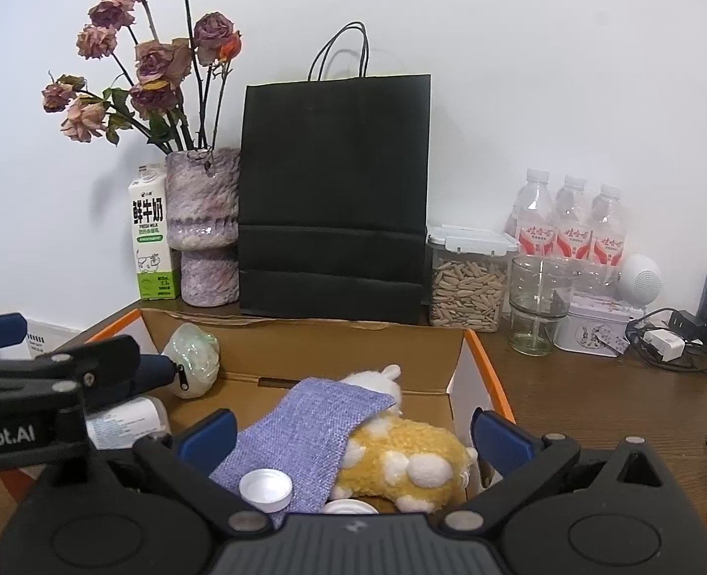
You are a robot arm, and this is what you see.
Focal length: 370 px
3D distance between pixel (141, 191) and pixel (453, 219)	49.6 centimetres
pixel (151, 173) z-depth	51.9 centimetres
pixel (141, 191) depth estimate	51.7 centimetres
real distance pixel (308, 359) to pixel (151, 173)	43.1 centimetres
depth order pixel (576, 481) vs pixel (453, 219) - farther	pixel (453, 219)
